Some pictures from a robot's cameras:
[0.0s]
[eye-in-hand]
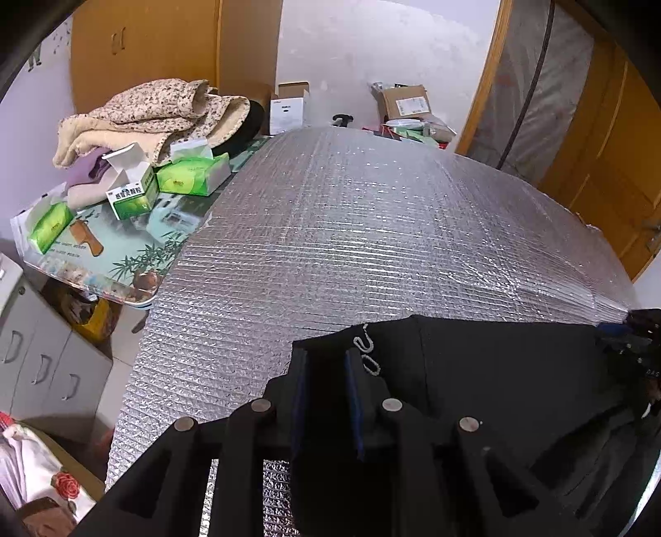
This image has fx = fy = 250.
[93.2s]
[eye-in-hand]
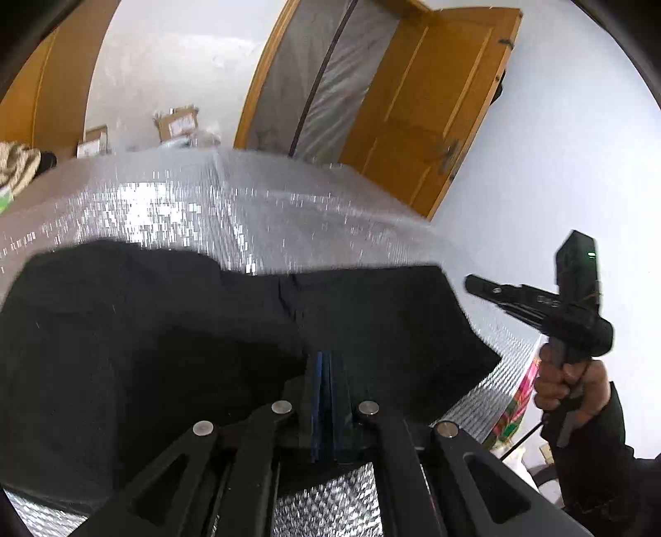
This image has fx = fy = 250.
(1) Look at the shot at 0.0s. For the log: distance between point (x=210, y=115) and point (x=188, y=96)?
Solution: I get 8.7 cm.
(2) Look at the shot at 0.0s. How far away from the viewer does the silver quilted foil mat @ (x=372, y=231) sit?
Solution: About 20.1 cm.
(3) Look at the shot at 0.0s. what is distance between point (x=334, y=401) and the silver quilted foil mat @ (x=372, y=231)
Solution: About 13.8 cm apart.
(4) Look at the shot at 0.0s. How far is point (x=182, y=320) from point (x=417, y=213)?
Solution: Just about 21.8 cm.
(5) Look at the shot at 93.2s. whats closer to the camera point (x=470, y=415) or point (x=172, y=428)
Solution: Point (x=172, y=428), it seems.
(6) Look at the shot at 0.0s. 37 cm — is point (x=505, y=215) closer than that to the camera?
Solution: Yes.
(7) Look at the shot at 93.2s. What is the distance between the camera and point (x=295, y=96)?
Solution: I'd say 131.9 cm.
